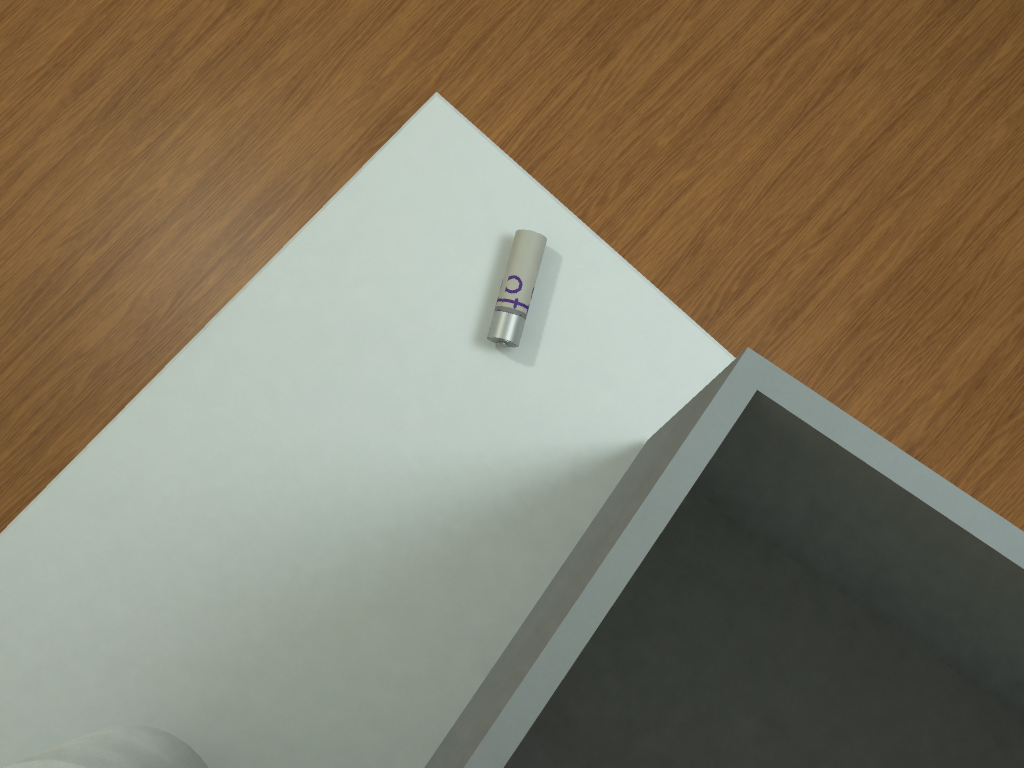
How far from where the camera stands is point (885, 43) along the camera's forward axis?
120.3 centimetres

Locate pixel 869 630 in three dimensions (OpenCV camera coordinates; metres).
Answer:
(0.151, 0.104, 0.492)

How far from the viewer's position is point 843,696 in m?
0.488

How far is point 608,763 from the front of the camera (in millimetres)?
484

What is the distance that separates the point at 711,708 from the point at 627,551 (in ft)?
0.763

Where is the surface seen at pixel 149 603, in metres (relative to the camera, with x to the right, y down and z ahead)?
(-0.154, 0.094, 0.497)

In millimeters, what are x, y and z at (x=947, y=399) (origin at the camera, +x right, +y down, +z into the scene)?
(428, 15, 1147)

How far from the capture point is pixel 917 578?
370mm

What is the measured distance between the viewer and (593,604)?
0.281 metres

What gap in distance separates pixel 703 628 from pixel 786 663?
0.037m

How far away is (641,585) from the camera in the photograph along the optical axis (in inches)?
19.50

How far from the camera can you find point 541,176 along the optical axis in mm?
1182

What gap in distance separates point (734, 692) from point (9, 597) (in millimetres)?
310

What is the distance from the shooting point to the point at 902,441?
1.141 m

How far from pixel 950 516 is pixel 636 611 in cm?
22.6

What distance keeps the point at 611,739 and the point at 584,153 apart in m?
0.798

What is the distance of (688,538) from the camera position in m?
0.498

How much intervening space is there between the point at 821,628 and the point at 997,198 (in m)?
0.827
